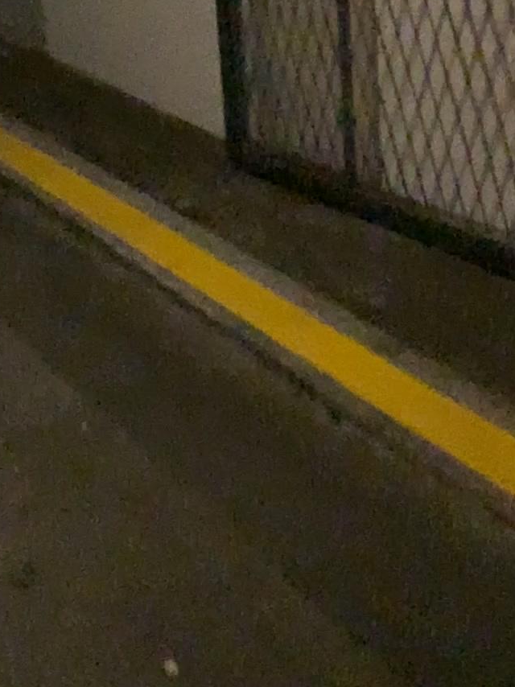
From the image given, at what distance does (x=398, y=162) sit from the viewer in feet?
12.2

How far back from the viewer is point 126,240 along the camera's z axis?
3.89 meters

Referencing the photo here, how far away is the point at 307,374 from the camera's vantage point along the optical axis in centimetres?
308

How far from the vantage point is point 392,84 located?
3.64 metres

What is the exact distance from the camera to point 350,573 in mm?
2429

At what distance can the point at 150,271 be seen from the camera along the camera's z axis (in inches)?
145

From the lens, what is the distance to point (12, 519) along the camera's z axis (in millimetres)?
2657

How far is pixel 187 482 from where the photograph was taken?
108 inches
